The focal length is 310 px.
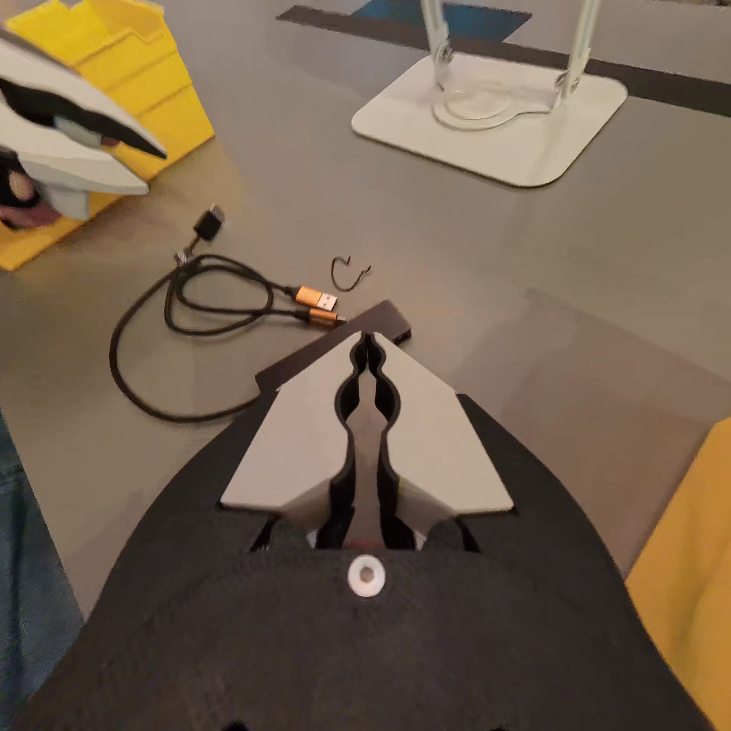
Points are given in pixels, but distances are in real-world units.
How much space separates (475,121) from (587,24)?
9.0cm

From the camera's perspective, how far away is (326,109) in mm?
357

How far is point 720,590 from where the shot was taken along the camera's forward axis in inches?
3.66

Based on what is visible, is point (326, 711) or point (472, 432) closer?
point (326, 711)

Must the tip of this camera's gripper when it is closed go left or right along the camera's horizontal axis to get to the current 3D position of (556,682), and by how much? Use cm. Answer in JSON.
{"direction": "right", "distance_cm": 2.4}

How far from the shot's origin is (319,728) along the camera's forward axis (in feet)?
0.119

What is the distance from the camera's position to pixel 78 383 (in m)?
0.240

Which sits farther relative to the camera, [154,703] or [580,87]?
[580,87]

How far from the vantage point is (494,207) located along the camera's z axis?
25.3 centimetres

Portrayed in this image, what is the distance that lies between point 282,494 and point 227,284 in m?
0.241

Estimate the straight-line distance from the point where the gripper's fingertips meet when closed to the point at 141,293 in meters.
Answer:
0.238

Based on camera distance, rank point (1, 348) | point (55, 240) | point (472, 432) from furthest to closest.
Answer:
point (55, 240) > point (1, 348) > point (472, 432)

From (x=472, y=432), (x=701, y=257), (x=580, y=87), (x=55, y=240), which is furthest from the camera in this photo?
(x=55, y=240)

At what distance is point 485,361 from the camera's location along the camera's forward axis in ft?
0.651

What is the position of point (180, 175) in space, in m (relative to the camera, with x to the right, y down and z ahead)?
(-0.208, -0.214, 0.345)

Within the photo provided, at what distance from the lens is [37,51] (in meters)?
0.184

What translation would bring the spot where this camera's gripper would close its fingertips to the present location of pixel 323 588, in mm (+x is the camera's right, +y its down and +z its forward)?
(-7, 50, -104)

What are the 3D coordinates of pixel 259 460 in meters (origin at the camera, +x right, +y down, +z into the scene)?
(-0.025, 0.023, 0.073)

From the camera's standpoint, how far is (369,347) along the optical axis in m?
0.130

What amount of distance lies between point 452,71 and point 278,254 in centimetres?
29.1

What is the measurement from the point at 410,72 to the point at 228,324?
0.364m

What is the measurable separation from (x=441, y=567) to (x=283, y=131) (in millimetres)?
440

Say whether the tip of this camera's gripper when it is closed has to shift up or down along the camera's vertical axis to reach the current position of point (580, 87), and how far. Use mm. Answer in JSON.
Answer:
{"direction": "up", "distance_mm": 252}

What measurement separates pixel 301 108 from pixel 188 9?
510 millimetres

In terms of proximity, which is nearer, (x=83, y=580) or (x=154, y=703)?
(x=154, y=703)

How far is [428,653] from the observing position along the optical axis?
0.137ft

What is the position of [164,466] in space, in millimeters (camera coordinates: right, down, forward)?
(-131, 66, 200)
